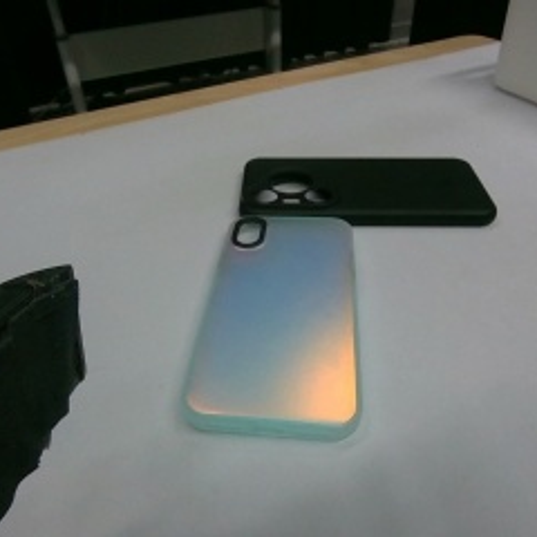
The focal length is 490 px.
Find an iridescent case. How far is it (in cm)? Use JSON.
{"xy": [327, 307], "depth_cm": 24.0}
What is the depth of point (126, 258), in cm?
28.6
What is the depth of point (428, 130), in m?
0.42
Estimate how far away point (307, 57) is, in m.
2.53
